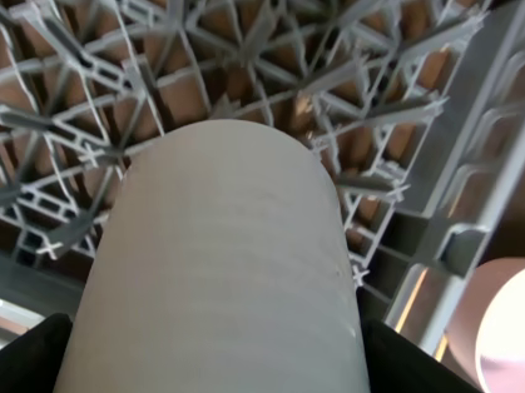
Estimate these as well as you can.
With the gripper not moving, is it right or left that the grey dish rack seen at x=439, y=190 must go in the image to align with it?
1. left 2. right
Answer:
1. left
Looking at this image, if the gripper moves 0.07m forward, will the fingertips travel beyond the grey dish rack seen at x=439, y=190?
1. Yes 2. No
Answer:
2. No
